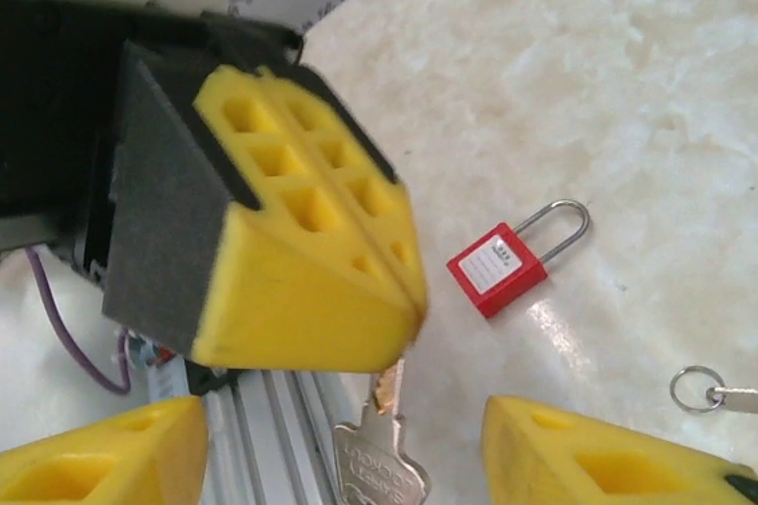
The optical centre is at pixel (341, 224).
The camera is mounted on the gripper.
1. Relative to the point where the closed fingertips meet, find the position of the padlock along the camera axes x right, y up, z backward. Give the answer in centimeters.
[9.1, 0.9, -21.6]
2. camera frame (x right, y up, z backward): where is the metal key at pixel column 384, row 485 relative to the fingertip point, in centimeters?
[0.8, -1.8, -1.4]
